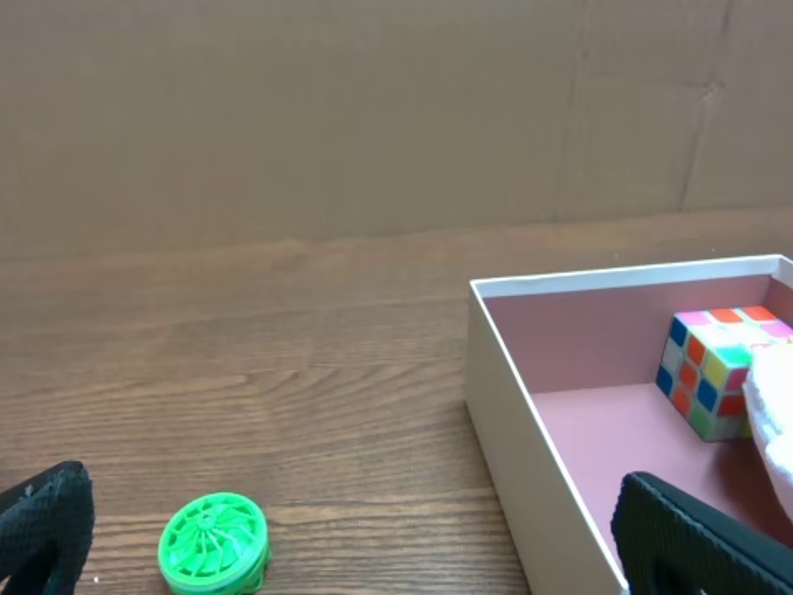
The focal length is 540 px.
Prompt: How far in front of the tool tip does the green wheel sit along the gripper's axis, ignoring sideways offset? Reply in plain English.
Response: To be level with the green wheel, the gripper must still advance 10.0 centimetres.

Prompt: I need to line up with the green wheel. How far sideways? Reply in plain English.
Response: Measured sideways from the fingers, the position of the green wheel is 6.5 centimetres left.

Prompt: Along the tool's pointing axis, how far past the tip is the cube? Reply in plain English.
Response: Along the tool axis, the cube sits beyond the tool tip by 19.9 centimetres.

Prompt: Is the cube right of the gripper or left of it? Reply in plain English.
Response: To grasp the cube, the jaws have to slide right.

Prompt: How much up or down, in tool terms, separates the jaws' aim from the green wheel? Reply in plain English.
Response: In the wrist camera image, the vertical offset of the green wheel from the gripper's pointing line is 14.3 centimetres down.

